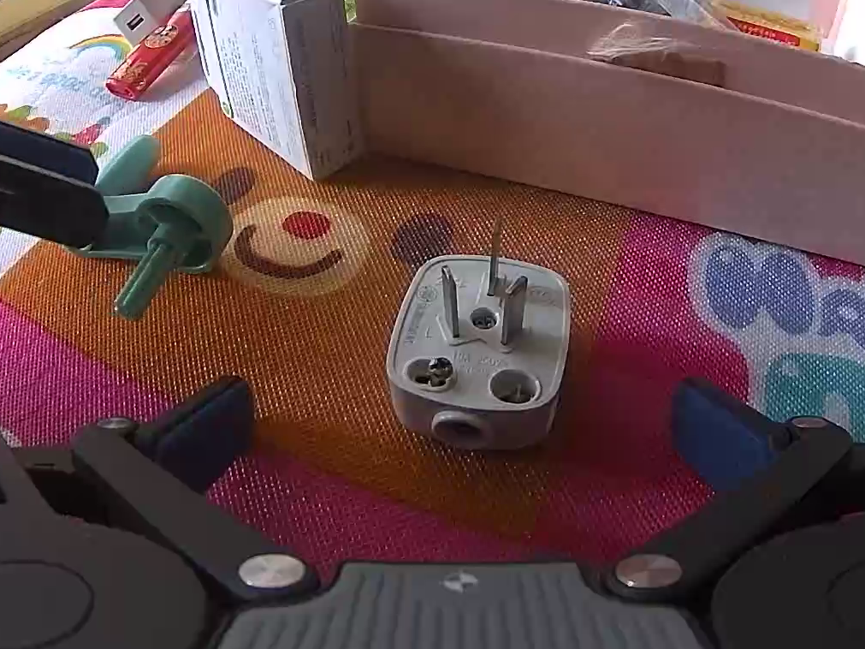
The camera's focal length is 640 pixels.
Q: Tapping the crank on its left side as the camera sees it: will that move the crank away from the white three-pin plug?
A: no
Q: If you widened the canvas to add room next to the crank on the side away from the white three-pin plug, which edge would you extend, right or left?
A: left
